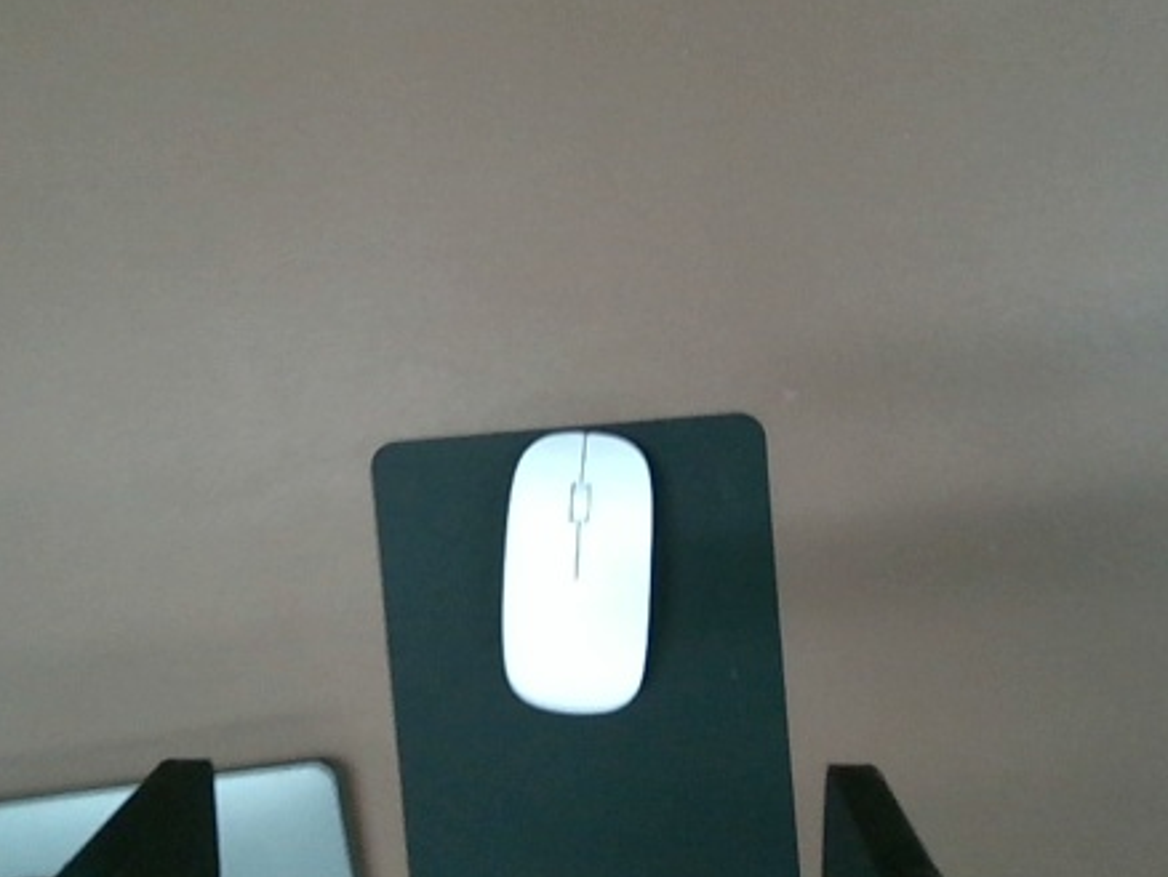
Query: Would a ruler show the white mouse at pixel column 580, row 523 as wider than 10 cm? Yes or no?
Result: No.
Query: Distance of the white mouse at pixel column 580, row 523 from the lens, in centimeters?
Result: Around 39.6 cm.
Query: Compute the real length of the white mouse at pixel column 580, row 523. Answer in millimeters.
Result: Around 111 mm.
